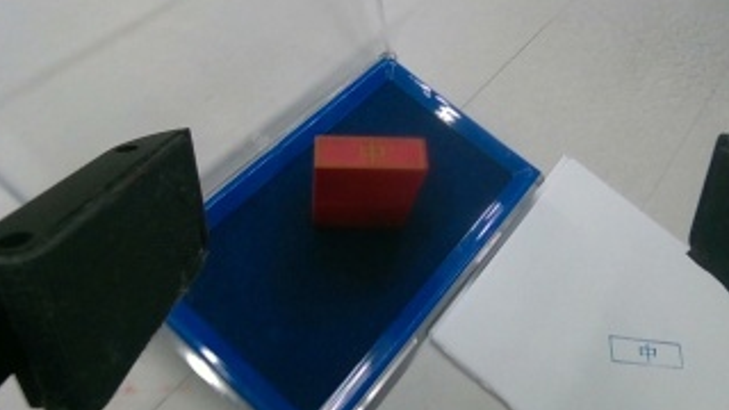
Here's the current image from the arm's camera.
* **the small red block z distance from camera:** 15 cm
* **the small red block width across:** 3 cm
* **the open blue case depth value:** 16 cm
